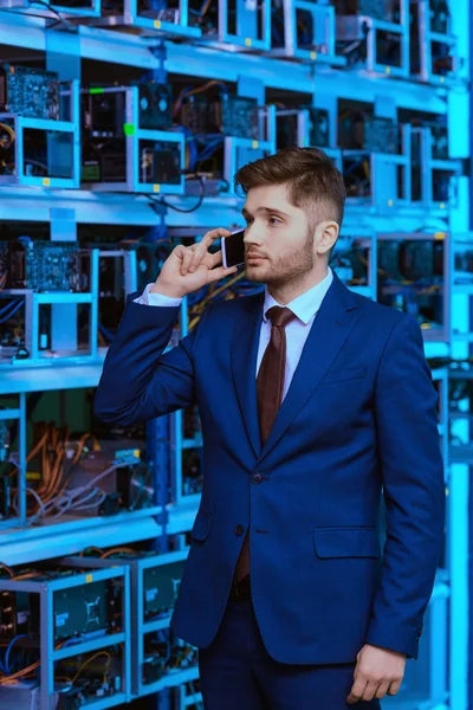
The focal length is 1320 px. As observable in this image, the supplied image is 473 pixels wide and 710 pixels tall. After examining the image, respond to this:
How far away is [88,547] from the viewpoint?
13.8 ft

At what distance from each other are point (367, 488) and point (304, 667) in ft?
1.15

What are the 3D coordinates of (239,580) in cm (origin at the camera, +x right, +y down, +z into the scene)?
(1, 42, 247)

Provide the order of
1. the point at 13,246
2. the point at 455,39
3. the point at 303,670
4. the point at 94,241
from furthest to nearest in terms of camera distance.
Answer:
1. the point at 455,39
2. the point at 94,241
3. the point at 13,246
4. the point at 303,670

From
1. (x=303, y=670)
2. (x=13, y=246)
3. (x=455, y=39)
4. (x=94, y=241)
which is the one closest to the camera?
(x=303, y=670)

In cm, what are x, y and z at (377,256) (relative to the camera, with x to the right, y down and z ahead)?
(57, -40, 530)

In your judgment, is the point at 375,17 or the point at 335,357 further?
the point at 375,17

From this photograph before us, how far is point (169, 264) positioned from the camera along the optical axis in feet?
8.73

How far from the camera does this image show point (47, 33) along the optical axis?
397 cm

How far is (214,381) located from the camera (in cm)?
259

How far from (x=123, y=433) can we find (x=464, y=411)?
6.45ft

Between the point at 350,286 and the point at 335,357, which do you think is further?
the point at 350,286

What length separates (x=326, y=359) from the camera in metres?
2.48

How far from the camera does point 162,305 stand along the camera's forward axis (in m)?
2.59

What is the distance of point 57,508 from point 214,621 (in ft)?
6.21

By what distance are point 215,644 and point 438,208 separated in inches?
140

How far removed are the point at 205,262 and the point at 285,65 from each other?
2.41 metres

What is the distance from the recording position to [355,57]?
17.0ft

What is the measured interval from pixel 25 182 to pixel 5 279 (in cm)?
31

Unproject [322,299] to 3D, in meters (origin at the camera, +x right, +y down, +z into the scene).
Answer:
(0.17, -0.11, 2.56)

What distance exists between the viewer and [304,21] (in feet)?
16.3

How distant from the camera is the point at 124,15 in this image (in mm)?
4094

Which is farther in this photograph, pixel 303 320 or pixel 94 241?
pixel 94 241
